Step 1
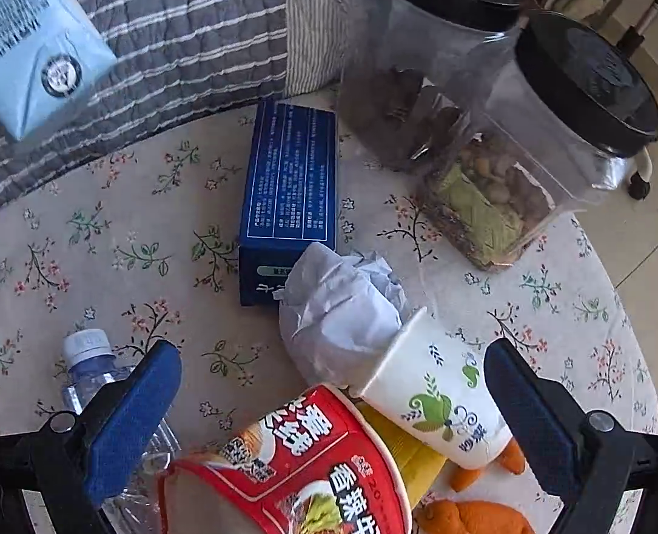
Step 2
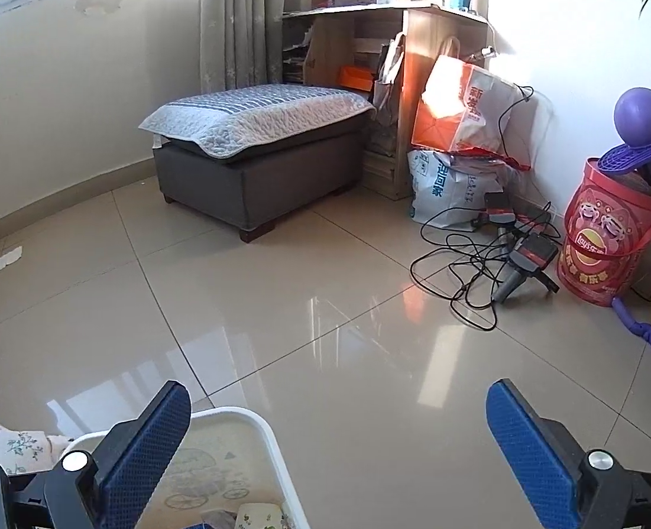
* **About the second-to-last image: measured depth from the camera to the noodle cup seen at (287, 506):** 4 in
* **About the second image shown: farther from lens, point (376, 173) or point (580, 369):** point (376, 173)
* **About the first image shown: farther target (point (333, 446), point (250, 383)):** point (250, 383)
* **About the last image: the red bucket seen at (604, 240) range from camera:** 27 in
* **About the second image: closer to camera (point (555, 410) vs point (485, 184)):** point (555, 410)
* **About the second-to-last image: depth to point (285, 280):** 8 in
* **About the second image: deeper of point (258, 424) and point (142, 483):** point (258, 424)
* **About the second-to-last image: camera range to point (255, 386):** 9 in
